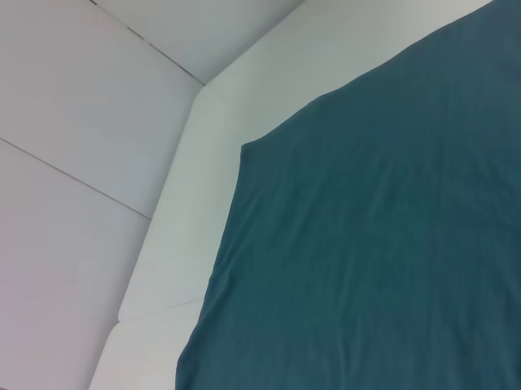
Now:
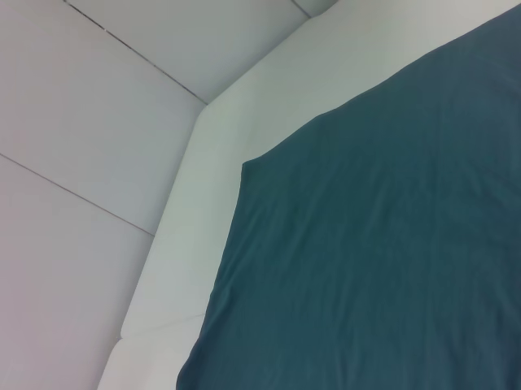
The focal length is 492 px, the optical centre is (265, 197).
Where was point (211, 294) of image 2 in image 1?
[210, 279]
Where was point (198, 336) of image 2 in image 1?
[197, 321]
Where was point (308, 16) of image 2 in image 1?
out of view
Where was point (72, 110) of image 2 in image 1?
[66, 91]
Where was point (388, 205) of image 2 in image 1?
[393, 189]
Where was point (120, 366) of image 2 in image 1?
[117, 351]
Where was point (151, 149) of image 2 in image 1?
[147, 131]
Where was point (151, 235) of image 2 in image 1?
[148, 218]
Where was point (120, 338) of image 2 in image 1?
[118, 321]
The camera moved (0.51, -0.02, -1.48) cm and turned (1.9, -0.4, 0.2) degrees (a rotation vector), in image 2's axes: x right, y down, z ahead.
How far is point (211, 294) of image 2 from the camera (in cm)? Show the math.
Match in image 1: (210, 279)
Lens distortion: small
With the camera's turn undone = (210, 279) rotated by (-1.9, 0.4, -0.2) degrees = (213, 296)
Disparity in x = 213 - 211 = 2 px, too small to triangulate
Estimated depth ≈ 70.9 cm
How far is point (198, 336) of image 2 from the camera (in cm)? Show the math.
Match in image 1: (197, 321)
Lens distortion: small
With the camera's turn undone = (197, 321) rotated by (-1.9, 0.4, -0.2) degrees = (200, 339)
Disparity in y = 339 - 336 = 3 px, too small to triangulate
Estimated depth ≈ 68.2 cm
